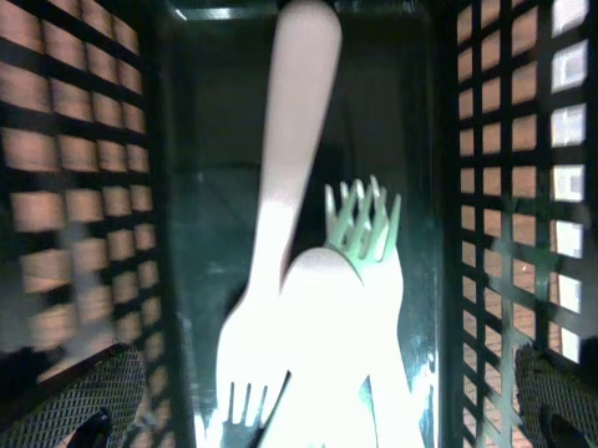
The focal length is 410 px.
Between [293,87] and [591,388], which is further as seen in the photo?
[293,87]

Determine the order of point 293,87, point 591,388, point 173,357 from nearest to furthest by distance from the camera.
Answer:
point 591,388
point 293,87
point 173,357

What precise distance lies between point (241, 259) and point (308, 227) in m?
0.029

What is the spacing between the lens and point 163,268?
6.28 inches

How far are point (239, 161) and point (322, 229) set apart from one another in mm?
40

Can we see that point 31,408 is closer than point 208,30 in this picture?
Yes

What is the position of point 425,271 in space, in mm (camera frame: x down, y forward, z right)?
(19, 158, 50)

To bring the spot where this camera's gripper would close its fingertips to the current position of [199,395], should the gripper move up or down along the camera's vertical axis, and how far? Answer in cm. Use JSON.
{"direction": "down", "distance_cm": 3.5}

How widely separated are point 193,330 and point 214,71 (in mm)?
99

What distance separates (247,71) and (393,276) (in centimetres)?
9.3

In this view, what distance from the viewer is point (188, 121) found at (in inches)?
6.02

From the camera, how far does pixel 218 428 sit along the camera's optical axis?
0.167 metres

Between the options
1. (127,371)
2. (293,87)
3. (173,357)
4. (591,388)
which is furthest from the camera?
(173,357)

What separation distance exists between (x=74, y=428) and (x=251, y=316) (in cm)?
7.6

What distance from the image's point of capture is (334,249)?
5.84 inches

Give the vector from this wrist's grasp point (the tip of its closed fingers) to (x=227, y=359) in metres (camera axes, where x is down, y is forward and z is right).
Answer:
(0.017, 0.060, -0.032)

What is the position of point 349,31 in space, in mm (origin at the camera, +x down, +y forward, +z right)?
(-71, 148, 19)

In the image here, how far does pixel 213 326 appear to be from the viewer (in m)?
0.162

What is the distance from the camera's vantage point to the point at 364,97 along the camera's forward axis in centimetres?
15.1

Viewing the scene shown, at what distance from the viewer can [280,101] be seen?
14.0 centimetres

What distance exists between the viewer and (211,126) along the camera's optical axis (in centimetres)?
15.3

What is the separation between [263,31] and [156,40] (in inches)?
1.53

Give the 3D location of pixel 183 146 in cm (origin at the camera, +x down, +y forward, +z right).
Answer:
(-2.9, 15.4, -4.3)

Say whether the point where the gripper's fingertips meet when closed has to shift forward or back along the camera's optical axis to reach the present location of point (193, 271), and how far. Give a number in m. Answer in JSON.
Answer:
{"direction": "forward", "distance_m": 0.065}

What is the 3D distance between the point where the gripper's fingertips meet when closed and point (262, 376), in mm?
67

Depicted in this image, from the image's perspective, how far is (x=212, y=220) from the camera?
0.516 feet
